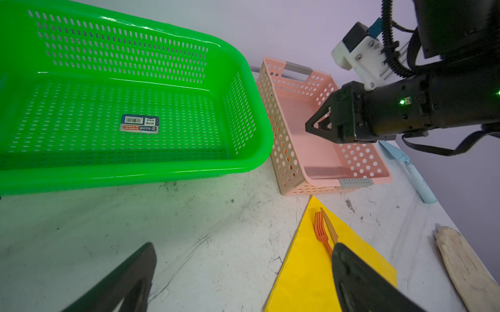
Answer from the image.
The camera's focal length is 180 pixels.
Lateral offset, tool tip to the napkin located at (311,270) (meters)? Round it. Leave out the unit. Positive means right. +0.10
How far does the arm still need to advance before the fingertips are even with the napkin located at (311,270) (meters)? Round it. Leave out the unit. 0.11
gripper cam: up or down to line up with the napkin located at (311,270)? down
